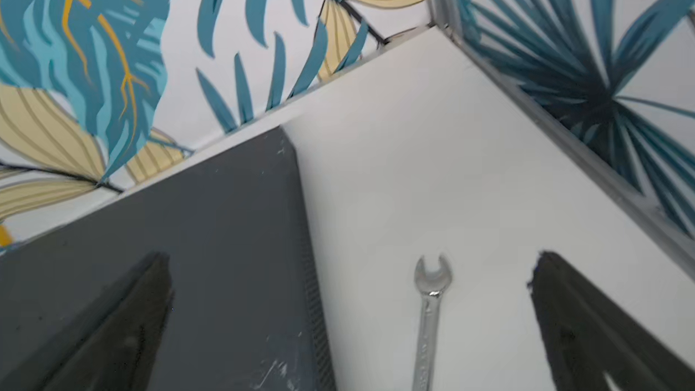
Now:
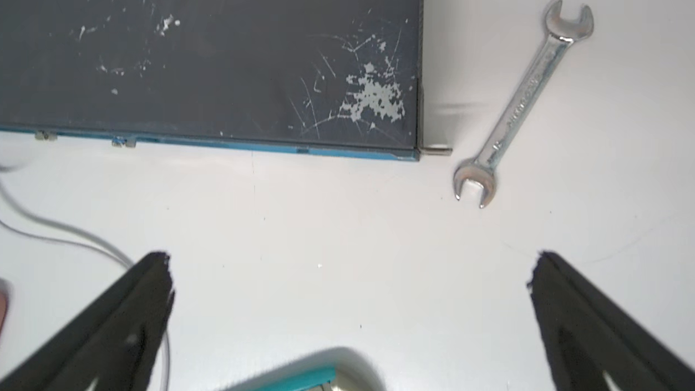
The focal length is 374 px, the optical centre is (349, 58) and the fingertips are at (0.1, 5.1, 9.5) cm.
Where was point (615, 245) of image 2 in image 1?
out of view
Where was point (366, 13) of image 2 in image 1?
[266, 340]
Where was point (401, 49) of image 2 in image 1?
[300, 365]
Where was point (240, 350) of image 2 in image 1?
out of view
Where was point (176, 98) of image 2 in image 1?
out of view
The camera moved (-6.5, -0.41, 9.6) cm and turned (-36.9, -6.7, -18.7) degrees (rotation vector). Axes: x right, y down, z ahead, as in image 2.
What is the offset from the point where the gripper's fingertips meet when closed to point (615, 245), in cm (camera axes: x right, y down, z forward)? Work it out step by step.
Same point in image 1: out of view, so can't triangulate
Estimated depth ~ 22.1 cm
Right of the camera ~ 15.8 cm
Down from the camera ~ 10.3 cm
Offset = (right, down, depth) - fingertips = (15.8, 10.3, 22.1) - (0.1, 5.1, 9.5) = (15.7, 5.2, 12.6) cm
Between the fingers? no
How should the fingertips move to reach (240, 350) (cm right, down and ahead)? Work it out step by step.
Same point in image 1: out of view, so can't triangulate
Estimated depth ~ 25.5 cm
Right of the camera ~ -7.4 cm
Down from the camera ~ 18.6 cm
Offset = (right, down, depth) - fingertips = (-7.4, 18.6, 25.5) - (0.1, 5.1, 9.5) = (-7.5, 13.5, 16.0) cm
Between the fingers? no
